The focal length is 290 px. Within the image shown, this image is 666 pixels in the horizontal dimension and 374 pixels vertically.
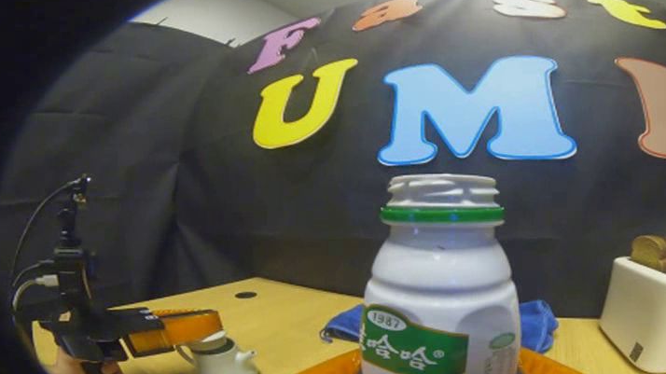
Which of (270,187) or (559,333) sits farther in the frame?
(270,187)

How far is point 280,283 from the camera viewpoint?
28.35 inches

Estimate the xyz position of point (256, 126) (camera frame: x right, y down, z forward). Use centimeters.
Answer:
(-23.5, -21.3, 78.6)

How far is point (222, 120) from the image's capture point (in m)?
0.816

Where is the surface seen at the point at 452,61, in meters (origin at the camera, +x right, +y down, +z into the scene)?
(0.202, -0.306, 0.472)

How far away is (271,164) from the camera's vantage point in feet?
2.405

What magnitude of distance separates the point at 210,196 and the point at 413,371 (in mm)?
813

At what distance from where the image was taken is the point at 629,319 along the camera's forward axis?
170mm

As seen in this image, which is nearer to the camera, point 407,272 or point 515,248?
point 407,272

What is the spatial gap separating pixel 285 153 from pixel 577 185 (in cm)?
63.1

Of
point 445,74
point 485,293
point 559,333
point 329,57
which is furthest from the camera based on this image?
point 329,57

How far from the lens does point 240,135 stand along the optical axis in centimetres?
80.5

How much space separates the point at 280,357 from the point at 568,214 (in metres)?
0.527

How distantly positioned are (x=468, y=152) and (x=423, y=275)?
42.9 cm

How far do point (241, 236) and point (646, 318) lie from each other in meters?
0.902

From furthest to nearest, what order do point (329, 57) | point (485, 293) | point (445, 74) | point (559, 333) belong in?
point (329, 57), point (445, 74), point (559, 333), point (485, 293)

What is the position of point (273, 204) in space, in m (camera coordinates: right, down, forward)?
(-0.154, 0.043, 0.716)

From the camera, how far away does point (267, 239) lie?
74.5cm

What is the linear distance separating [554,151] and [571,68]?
0.221 m

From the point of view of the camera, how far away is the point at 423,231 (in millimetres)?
83

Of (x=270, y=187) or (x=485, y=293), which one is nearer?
(x=485, y=293)

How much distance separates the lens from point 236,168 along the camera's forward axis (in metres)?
0.790

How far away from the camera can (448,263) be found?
7.5 cm
